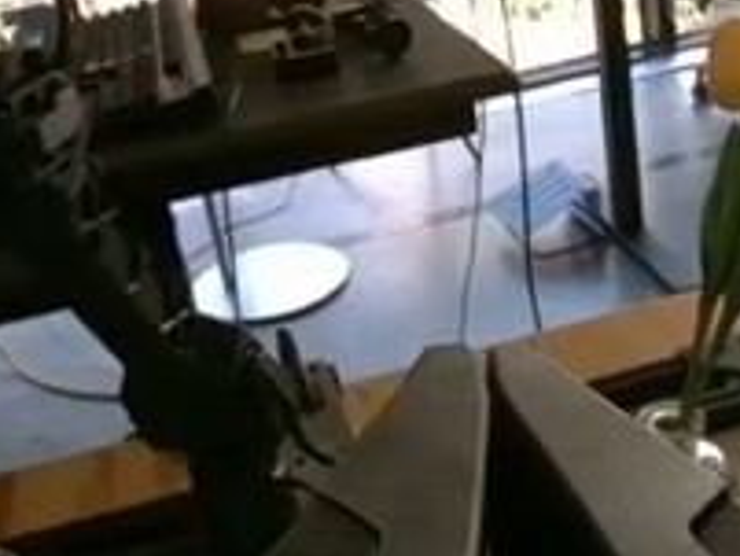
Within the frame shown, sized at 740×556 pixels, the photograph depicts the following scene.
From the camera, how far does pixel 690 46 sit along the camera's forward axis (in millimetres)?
3853

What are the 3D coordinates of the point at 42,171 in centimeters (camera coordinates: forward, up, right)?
(48.5, 4.4, -13.4)

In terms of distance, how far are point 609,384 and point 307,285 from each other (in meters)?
2.171

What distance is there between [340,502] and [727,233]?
1.583ft

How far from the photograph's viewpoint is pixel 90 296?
0.560 m

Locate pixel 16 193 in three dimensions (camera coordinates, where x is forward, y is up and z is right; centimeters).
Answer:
(48.1, 3.5, -14.3)

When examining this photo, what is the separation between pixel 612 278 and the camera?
2.797m

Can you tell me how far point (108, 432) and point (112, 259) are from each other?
1954 millimetres

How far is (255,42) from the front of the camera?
1.305 metres

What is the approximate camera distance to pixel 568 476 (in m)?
0.078

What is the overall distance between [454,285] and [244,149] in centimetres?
184.5

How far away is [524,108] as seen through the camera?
3.636 metres

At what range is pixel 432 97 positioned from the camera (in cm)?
109.8

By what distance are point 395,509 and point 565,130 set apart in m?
3.516

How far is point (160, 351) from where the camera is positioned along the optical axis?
63.8 cm

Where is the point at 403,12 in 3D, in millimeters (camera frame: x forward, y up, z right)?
(1319, 298, 38)

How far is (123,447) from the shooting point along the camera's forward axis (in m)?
0.901

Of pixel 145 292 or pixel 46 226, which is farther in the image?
pixel 145 292

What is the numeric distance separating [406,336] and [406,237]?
551 millimetres
